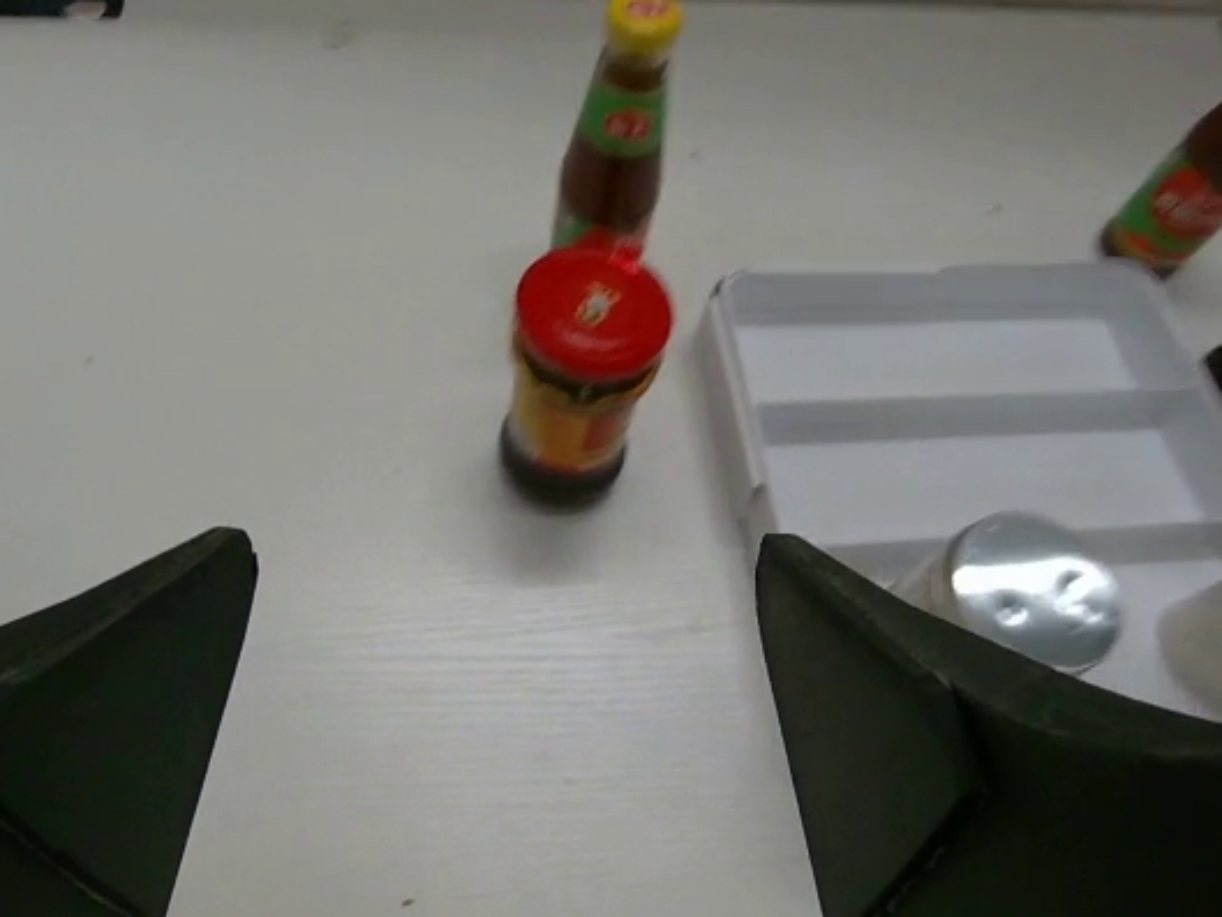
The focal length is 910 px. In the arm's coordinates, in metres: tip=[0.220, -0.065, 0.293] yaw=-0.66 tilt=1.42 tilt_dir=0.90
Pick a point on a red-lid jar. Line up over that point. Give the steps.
Red-lid jar: pixel (592, 312)
Where the gripper would land: (448, 819)
Error right in the picture ≈ 0.043 m
Error up in the picture ≈ 0.173 m
Picture right, in the arm's axes = (cos(yaw), sin(yaw)) = (cos(-0.66), sin(-0.66)) = (0.790, -0.613)
Picture up, in the arm's axes = (-sin(yaw), cos(yaw)) = (0.613, 0.790)
Move = error right * picture right + error up * picture up = 0.043 * (0.790, -0.613) + 0.173 * (0.613, 0.790) = (0.140, 0.110) m
New position = tip + move = (0.220, -0.065) + (0.140, 0.110) = (0.360, 0.045) m
Distance to move = sqrt(0.140^2 + 0.110^2) = 0.178 m
Lined up before moving (within 0.02 m)? 0.178 >= 0.02, so no
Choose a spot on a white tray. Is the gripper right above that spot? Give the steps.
White tray: pixel (897, 407)
Where the gripper would land: (448, 819)
Error right in the picture ≈ 0.228 m
Error up in the picture ≈ 0.209 m
Picture right, in the arm's axes = (cos(yaw), sin(yaw)) = (cos(-0.66), sin(-0.66)) = (0.790, -0.613)
Picture up, in the arm's axes = (-sin(yaw), cos(yaw)) = (0.613, 0.790)
Move = error right * picture right + error up * picture up = 0.228 * (0.790, -0.613) + 0.209 * (0.613, 0.790) = (0.308, 0.025) m
New position = tip + move = (0.220, -0.065) + (0.308, 0.025) = (0.528, -0.040) m
Distance to move = sqrt(0.308^2 + 0.025^2) = 0.309 m
Lined up (within 0.02 m)? 0.309 >= 0.02, so no
